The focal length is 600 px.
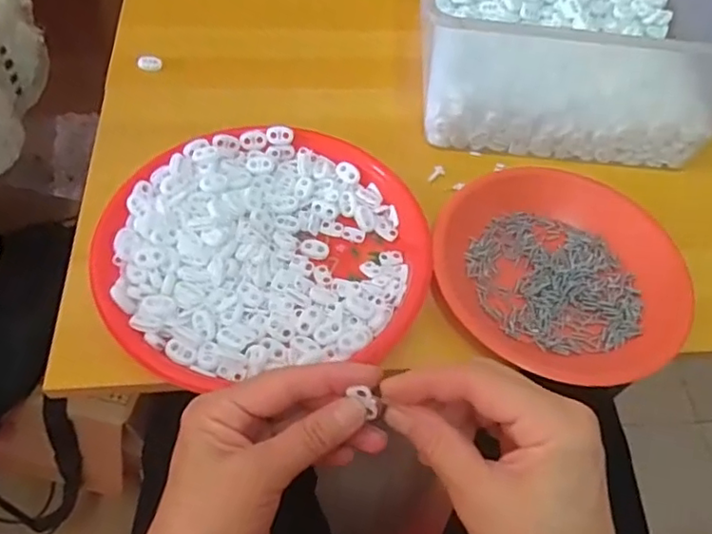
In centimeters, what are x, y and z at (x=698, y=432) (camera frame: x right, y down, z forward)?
(53.4, 25.9, 92.9)

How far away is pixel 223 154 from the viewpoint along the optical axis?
487mm

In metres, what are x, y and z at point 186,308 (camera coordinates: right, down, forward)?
(-0.116, 0.028, 0.415)

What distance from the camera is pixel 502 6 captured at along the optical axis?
589mm

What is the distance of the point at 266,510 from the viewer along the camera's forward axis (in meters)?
0.262

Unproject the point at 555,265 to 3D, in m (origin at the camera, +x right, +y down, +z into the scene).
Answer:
(0.158, -0.001, 0.474)

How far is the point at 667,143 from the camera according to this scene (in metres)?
0.522

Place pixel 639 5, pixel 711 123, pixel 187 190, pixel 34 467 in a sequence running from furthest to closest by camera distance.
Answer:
1. pixel 34 467
2. pixel 639 5
3. pixel 711 123
4. pixel 187 190

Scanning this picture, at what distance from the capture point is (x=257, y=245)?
0.451m

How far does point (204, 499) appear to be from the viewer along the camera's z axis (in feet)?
0.833

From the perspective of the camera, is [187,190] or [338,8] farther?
[338,8]

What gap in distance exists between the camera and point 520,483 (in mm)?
245

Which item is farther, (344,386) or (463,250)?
(463,250)

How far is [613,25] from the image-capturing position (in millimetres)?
584

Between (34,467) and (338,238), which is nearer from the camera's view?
(338,238)

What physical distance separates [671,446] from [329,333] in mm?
755

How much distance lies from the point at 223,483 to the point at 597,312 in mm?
316

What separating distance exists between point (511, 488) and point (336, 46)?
52.8 centimetres

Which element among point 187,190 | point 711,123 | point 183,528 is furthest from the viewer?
point 711,123

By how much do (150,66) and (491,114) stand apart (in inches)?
12.52

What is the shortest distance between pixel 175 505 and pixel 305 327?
0.582 feet

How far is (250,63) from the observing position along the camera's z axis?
622 millimetres

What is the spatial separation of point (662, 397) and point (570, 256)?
615 millimetres
